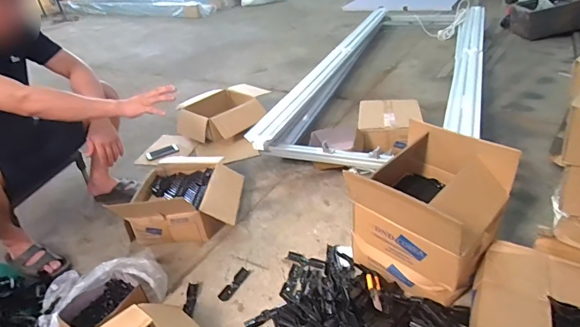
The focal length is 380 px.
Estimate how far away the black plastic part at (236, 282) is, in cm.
117.9
